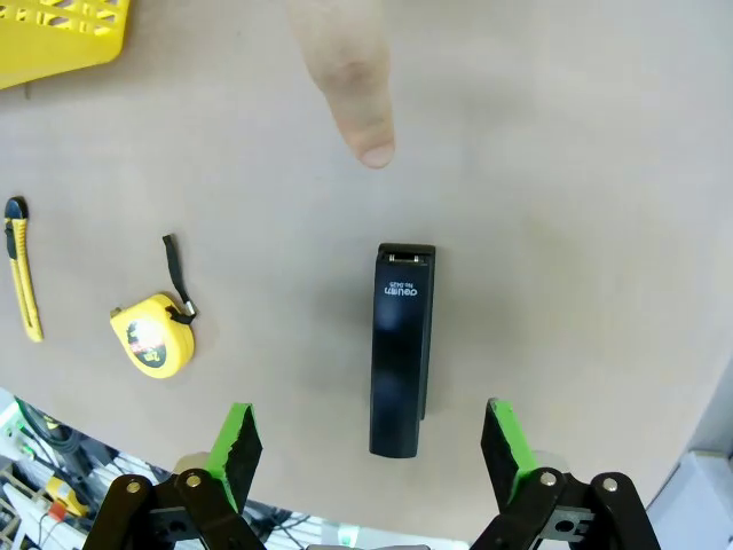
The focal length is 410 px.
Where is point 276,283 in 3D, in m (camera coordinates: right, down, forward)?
(-0.057, -0.001, 0.261)

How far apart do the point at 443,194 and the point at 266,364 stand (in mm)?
166

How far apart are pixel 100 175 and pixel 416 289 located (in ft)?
0.792

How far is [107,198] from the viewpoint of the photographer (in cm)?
26.1

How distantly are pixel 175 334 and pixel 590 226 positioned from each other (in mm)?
274

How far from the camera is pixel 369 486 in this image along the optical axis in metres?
0.310

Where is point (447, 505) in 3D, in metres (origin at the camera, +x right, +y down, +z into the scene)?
(0.066, 0.182, 0.306)

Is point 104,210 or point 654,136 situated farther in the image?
point 104,210

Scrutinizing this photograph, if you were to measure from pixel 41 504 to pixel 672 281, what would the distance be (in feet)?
4.081

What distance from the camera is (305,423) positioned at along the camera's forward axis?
296mm

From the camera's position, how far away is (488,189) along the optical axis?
0.220 meters

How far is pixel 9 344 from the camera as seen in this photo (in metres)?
0.348

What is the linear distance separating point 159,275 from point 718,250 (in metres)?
0.388

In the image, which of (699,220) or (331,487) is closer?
(699,220)

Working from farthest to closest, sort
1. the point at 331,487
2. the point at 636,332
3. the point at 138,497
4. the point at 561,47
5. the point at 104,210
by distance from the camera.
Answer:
the point at 331,487
the point at 104,210
the point at 636,332
the point at 561,47
the point at 138,497

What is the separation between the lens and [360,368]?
0.891ft

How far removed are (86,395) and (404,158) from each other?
37.1 centimetres

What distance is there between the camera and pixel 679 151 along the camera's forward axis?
0.190 metres

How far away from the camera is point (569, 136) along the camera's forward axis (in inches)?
7.95

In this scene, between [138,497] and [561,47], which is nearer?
[138,497]

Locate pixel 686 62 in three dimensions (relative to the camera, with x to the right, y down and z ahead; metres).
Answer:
(0.193, -0.134, 0.170)

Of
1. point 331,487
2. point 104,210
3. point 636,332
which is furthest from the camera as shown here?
point 331,487

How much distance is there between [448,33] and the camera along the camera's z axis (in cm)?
19.4
